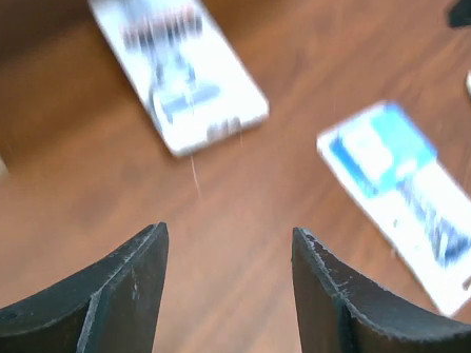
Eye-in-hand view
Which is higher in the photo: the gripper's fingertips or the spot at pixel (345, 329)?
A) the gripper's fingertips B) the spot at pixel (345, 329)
A)
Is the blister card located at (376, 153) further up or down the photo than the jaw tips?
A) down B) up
B)
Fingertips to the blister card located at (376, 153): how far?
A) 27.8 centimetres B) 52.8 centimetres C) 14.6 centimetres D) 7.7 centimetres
A)
